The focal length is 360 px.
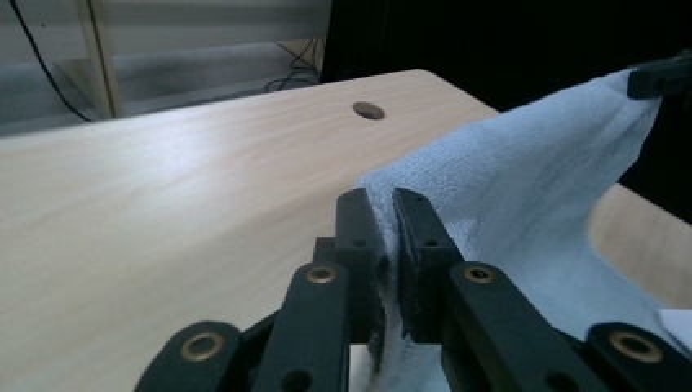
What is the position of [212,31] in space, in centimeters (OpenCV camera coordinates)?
(-54.7, -67.5, 144.6)

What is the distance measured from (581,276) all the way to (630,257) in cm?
13.2

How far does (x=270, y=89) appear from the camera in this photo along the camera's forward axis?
1.794 metres

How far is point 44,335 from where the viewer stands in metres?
0.207

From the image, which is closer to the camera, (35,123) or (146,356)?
(146,356)

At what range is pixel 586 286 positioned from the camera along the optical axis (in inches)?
13.05

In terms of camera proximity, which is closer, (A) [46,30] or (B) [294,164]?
(B) [294,164]

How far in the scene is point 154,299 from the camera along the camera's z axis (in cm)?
23.9

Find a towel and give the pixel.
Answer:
(523,188)

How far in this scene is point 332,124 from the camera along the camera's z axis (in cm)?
46.2

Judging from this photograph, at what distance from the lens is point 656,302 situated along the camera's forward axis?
1.130ft

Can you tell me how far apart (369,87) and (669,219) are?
0.480 meters

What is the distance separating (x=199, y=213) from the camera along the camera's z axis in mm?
302

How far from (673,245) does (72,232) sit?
65.4cm

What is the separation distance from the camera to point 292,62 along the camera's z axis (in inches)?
81.89

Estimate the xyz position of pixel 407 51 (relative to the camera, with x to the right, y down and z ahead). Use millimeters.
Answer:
(236, -562, 1370)

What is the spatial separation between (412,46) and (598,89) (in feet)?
3.917

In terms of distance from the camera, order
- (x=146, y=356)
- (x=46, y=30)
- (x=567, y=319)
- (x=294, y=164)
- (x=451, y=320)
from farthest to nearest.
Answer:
(x=46, y=30) > (x=294, y=164) > (x=567, y=319) > (x=146, y=356) > (x=451, y=320)
